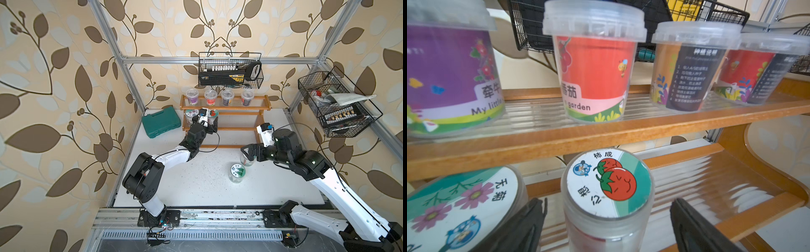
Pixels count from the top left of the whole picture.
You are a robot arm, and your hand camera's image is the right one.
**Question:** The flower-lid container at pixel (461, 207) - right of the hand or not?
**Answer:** No

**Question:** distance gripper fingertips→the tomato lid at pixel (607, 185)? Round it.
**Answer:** 0.02 m

